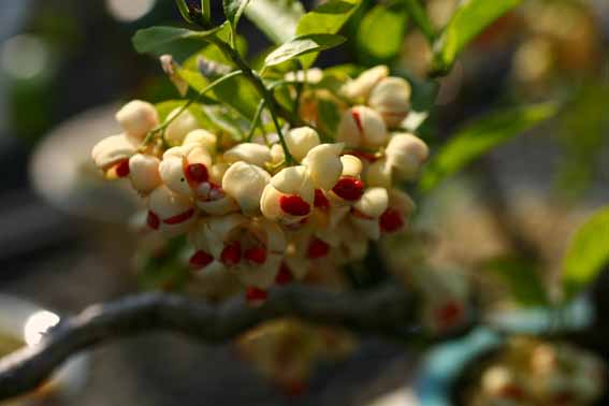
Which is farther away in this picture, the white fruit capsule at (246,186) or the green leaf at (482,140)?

the green leaf

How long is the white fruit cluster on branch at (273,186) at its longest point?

55 mm

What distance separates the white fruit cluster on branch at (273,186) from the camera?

230 mm

